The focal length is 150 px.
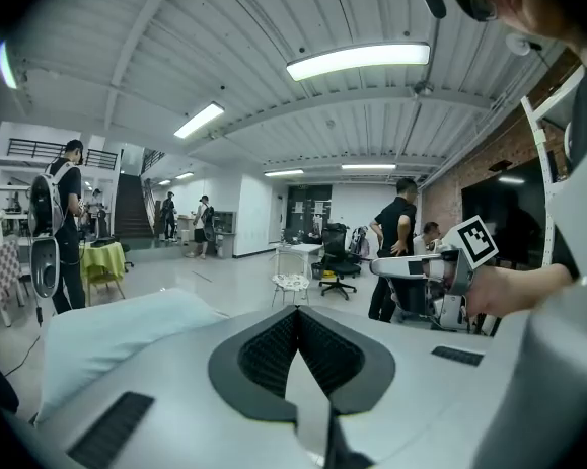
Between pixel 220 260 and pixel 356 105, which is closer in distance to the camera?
pixel 356 105

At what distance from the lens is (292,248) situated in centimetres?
225.3

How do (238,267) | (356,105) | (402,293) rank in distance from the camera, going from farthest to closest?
(238,267)
(356,105)
(402,293)

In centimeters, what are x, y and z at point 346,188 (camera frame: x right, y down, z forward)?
(171.3, -149.0, 468.3)

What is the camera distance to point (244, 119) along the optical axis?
7.340 ft

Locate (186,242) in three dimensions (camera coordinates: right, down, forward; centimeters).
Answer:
(-305.7, 24.5, 387.0)

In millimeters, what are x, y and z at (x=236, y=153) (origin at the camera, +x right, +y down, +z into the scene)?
(-1501, -2117, 3593)

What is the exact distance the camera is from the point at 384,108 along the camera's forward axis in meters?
1.62

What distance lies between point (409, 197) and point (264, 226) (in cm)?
435.1

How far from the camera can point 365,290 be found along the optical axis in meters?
2.58

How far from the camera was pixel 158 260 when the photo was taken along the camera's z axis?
3.00 m

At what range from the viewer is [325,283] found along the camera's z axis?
2605mm

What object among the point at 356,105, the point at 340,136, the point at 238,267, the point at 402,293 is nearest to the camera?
the point at 402,293

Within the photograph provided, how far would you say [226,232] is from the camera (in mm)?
4164

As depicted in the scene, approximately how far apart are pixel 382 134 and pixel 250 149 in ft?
9.67

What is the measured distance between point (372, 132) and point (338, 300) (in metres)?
3.00

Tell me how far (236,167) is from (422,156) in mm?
4798

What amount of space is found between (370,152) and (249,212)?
11.793 ft

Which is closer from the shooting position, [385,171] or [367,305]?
[367,305]

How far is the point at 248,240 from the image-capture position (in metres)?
4.51

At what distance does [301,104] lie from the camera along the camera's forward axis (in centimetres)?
174.2

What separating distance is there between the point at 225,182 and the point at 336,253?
3.74m

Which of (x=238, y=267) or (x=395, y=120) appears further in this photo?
(x=238, y=267)
